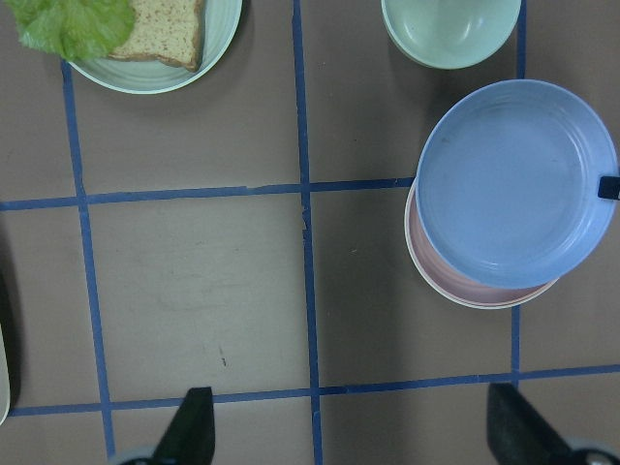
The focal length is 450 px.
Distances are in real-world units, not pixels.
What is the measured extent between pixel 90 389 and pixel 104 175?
247 mm

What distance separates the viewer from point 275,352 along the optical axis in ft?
1.718

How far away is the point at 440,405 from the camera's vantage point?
0.544 meters

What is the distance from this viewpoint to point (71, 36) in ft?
1.437

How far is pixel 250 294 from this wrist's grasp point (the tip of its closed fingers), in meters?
0.362

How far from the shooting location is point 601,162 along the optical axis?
0.457 m

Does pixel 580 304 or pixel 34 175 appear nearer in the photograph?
pixel 34 175

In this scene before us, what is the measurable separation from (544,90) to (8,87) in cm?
54.7

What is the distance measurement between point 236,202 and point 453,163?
242 millimetres

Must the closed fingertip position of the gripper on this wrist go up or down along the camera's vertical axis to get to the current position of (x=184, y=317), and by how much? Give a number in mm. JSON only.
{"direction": "down", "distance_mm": 37}

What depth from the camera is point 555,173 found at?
1.614ft

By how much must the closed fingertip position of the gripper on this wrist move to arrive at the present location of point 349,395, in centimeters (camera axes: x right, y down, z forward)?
(3.1, 13.5, 37.6)

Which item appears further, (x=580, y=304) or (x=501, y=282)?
(x=580, y=304)

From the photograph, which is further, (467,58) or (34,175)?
(34,175)

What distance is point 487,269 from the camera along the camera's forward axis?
0.505 meters

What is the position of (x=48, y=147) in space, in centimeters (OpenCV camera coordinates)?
(-28.2, -9.3, 48.0)

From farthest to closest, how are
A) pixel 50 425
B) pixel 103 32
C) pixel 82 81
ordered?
1. pixel 50 425
2. pixel 82 81
3. pixel 103 32

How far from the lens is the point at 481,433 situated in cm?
55.1

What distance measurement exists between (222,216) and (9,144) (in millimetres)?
237

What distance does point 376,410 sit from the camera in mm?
540

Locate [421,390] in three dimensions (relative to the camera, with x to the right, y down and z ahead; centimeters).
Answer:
(13.1, 18.8, 54.0)

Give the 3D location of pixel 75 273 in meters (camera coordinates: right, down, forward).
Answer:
(-0.264, 0.044, 0.499)

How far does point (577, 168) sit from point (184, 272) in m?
0.441

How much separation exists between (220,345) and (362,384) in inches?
6.86

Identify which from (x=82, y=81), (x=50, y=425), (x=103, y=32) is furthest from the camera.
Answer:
(x=50, y=425)

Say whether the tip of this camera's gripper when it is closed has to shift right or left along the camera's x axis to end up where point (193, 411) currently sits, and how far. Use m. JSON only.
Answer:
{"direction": "left", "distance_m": 0.047}

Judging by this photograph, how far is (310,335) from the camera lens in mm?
523
